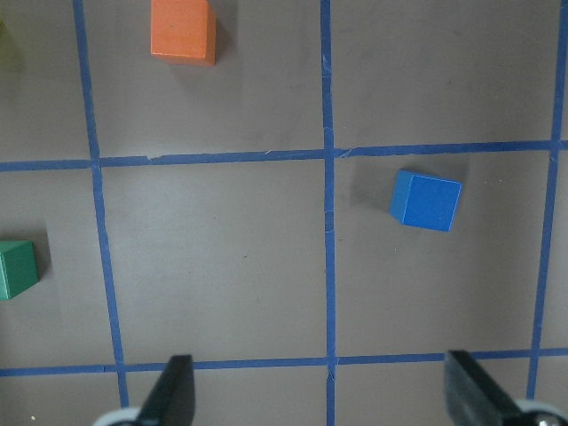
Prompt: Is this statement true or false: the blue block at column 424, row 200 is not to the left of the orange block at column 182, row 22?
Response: true

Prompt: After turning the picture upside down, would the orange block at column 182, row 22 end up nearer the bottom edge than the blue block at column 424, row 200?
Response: yes

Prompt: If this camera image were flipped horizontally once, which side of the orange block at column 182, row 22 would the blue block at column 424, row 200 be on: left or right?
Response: left

